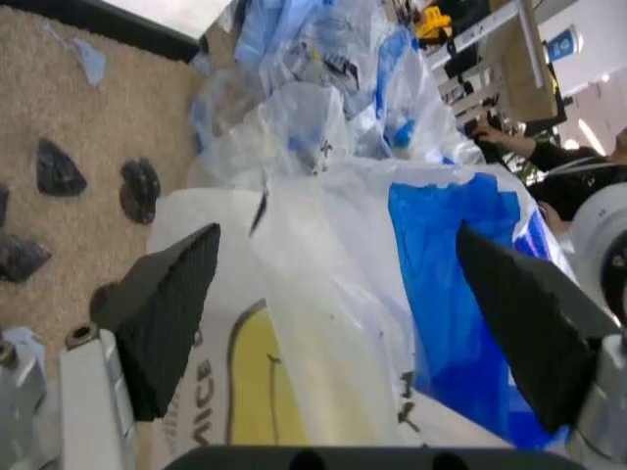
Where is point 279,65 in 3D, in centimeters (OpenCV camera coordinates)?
(-7.1, -27.0, 67.1)

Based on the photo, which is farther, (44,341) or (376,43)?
(376,43)

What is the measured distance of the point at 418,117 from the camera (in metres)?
0.842

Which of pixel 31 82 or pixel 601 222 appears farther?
pixel 31 82

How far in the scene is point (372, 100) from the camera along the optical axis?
2.472ft

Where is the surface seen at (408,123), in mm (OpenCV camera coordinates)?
(246, -217, 823)

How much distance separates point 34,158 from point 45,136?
0.027 meters

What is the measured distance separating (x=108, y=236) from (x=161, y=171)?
0.126 metres

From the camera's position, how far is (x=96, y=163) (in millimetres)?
433

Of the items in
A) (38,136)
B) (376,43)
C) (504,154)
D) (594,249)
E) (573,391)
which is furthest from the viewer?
(504,154)

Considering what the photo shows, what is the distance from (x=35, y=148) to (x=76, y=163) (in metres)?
0.043

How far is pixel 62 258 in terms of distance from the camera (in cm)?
37.4

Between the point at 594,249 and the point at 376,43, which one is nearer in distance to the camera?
the point at 594,249

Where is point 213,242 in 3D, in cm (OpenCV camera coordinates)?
(-3.9, 0.2, 12.3)

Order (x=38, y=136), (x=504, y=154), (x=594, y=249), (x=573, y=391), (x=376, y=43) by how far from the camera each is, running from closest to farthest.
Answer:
(x=573, y=391)
(x=594, y=249)
(x=38, y=136)
(x=376, y=43)
(x=504, y=154)

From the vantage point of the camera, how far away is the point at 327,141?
50.7 centimetres

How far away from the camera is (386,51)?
2.453ft

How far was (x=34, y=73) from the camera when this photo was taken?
0.394 m

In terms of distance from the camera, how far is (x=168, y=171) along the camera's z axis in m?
0.532

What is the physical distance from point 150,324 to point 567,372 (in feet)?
0.343

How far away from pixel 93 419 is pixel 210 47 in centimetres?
74.6

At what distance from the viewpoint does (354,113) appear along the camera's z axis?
731mm

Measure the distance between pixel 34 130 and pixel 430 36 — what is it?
374.1 cm
